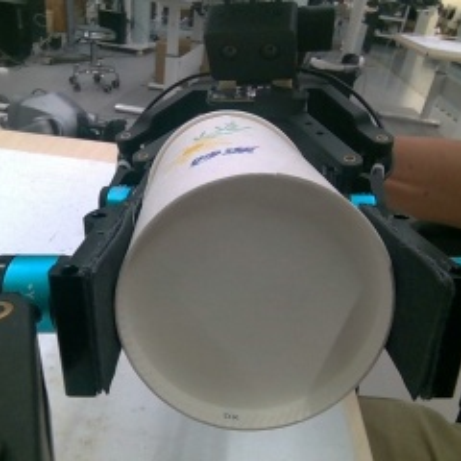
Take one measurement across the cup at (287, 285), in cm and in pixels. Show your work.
Real size: about 5.2 cm
Opposite edges: (131, 240), (391, 316)
Size in the image = sqrt((391 - 131)^2 + (316 - 240)^2) = 271 px
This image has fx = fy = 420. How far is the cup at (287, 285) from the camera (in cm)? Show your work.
Depth = focal length * real size / size in the image = 420 * 5.2 / 271 = 8.1 cm
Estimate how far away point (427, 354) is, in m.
0.073
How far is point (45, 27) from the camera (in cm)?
408.1
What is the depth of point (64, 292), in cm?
7.0
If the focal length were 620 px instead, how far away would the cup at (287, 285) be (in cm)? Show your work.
Depth = focal length * real size / size in the image = 620 * 5.2 / 271 = 11.9 cm
